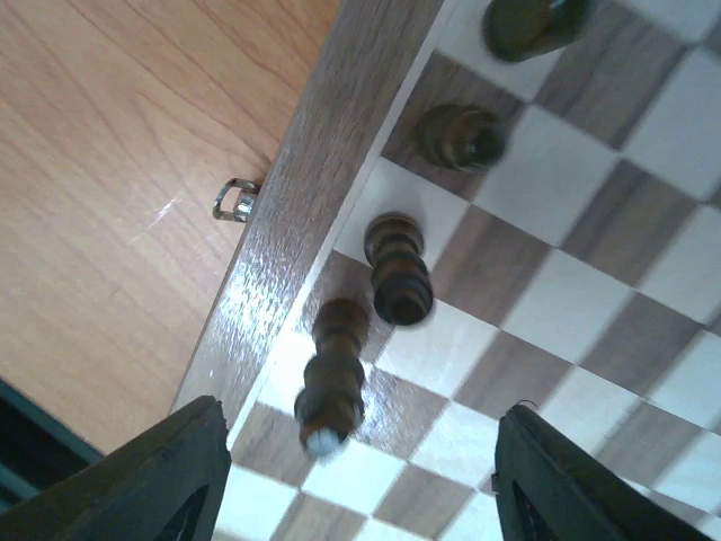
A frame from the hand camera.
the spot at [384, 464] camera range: 16 centimeters
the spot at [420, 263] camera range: 10 centimeters
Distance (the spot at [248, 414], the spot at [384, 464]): 5 centimeters
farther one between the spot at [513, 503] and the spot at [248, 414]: the spot at [248, 414]
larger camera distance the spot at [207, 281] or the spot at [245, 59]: the spot at [207, 281]
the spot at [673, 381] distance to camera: 15 centimeters
